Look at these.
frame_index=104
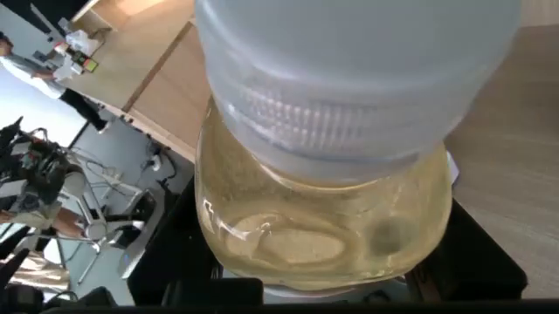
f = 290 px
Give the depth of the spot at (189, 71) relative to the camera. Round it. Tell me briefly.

The spot at (189, 71) is at a depth of 0.82 m.

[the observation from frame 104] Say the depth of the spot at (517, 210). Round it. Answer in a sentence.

The camera sees the spot at (517, 210) at a depth of 0.37 m.

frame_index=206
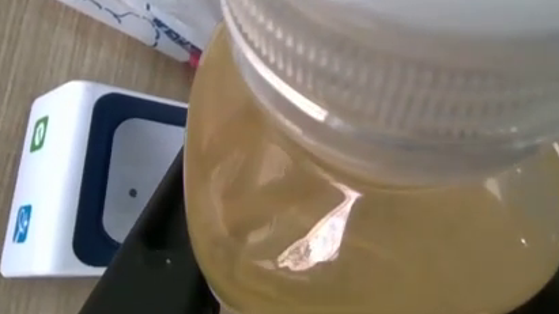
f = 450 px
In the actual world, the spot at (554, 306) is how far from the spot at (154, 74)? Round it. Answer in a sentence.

Between the spot at (554, 306) and the spot at (154, 74), the distance is 0.28 m.

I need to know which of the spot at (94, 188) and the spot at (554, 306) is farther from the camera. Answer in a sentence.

In this photo, of the spot at (94, 188) and the spot at (554, 306), the more distant one is the spot at (94, 188).

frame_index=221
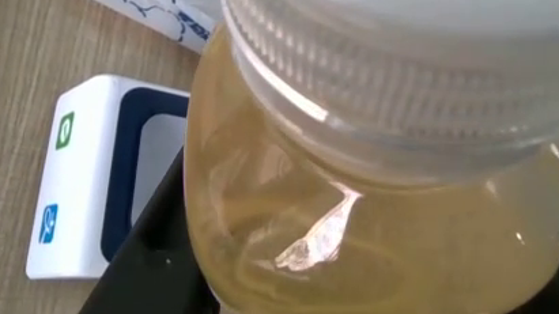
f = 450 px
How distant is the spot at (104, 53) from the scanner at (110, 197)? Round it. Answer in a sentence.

The straight-line distance between the scanner at (110, 197) and the spot at (104, 53) is 0.11 m.

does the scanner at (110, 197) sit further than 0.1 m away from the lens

Yes

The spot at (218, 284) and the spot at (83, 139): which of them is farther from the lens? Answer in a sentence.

Looking at the spot at (218, 284) and the spot at (83, 139), the one further back is the spot at (83, 139).

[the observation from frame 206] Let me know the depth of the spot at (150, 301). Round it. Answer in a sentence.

The distance from the camera to the spot at (150, 301) is 0.08 m.

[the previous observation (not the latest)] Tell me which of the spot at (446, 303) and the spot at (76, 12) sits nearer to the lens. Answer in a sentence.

Of the two, the spot at (446, 303) and the spot at (76, 12), the one nearest the camera is the spot at (446, 303).

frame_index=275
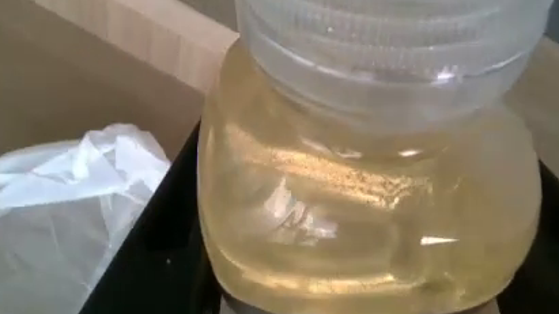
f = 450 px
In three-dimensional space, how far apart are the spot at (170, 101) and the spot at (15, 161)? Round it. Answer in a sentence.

Measured in 3D, the distance from the spot at (170, 101) to the spot at (15, 161) is 0.20 m.

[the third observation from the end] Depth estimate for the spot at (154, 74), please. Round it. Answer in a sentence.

The distance between the lens and the spot at (154, 74) is 0.31 m.

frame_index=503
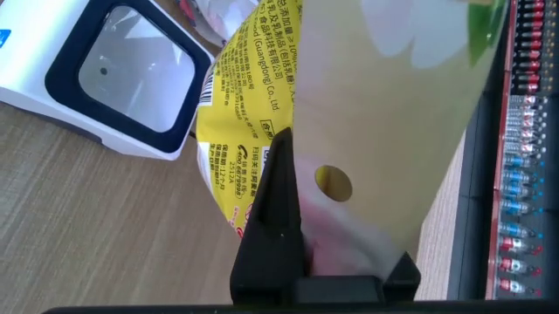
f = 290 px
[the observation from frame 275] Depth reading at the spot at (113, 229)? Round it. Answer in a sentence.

The z-distance from the camera to the spot at (113, 229) is 0.44 m.

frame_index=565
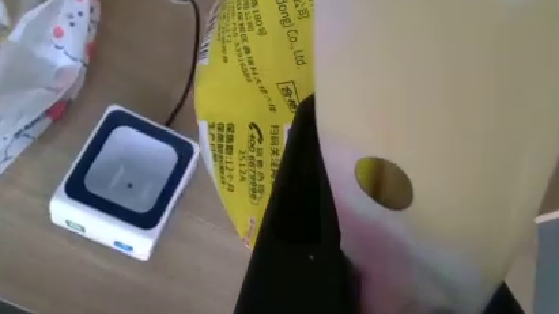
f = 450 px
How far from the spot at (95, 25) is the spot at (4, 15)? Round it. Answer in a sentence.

The Euclidean distance from the spot at (4, 15) to the spot at (95, 25) measures 0.08 m.

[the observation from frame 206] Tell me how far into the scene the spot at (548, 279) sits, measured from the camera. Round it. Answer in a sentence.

The spot at (548, 279) lies at roughly 0.07 m from the camera.

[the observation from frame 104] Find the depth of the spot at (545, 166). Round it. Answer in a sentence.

From the lens, the spot at (545, 166) is about 0.37 m away.

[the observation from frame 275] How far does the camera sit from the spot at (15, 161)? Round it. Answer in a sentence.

The range from the camera to the spot at (15, 161) is 0.39 m.

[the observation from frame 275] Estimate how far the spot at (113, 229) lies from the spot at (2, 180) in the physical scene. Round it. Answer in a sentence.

The vector from the spot at (2, 180) to the spot at (113, 229) has a length of 0.10 m.

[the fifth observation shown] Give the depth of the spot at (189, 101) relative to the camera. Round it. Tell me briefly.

The spot at (189, 101) is at a depth of 0.22 m.

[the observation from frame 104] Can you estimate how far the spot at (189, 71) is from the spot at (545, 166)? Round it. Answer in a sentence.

The distance separating the spot at (545, 166) and the spot at (189, 71) is roughly 0.80 m.

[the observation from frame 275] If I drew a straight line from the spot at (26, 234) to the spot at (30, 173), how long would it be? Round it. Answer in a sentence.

Taking depth into account, the spot at (26, 234) and the spot at (30, 173) are 0.07 m apart.

